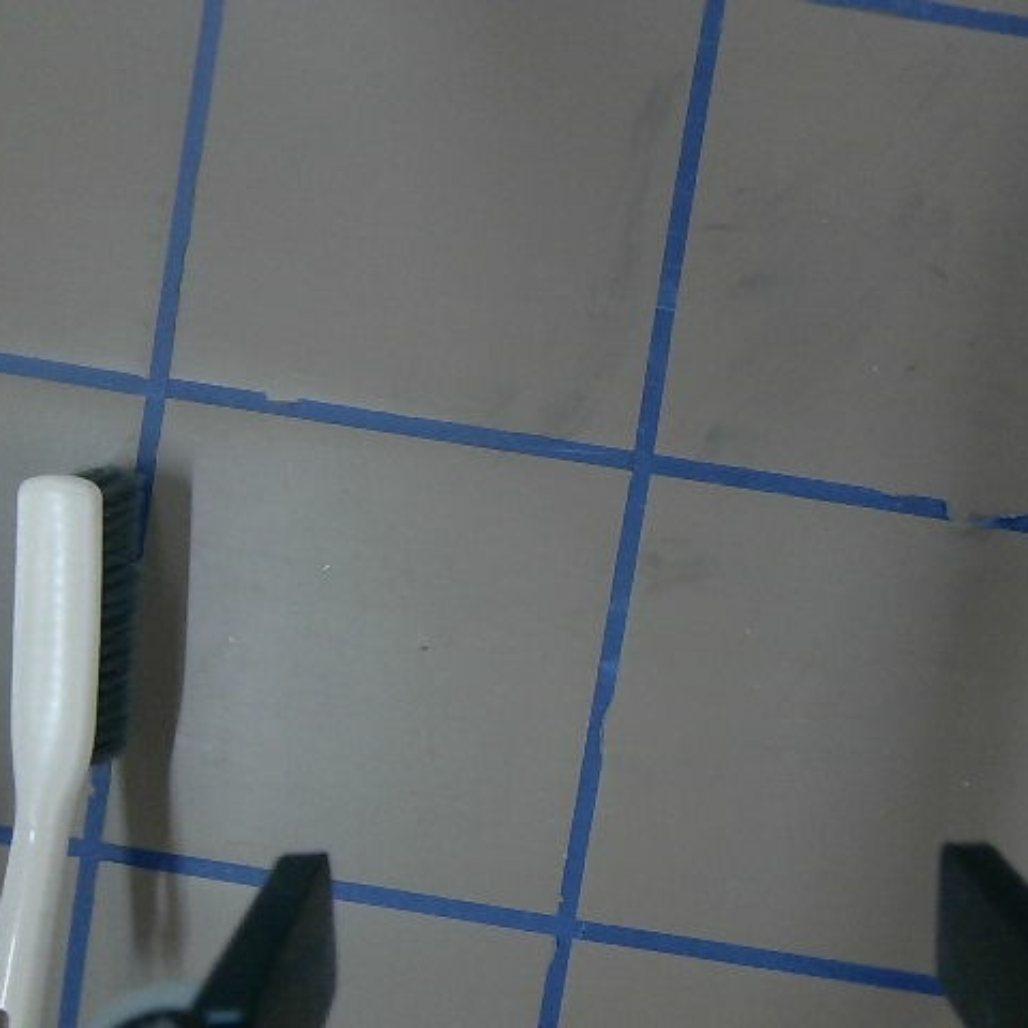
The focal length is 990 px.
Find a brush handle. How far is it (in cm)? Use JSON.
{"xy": [56, 611], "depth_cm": 44.3}
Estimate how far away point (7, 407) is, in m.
0.49
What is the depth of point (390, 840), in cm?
50.2
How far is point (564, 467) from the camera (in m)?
0.49
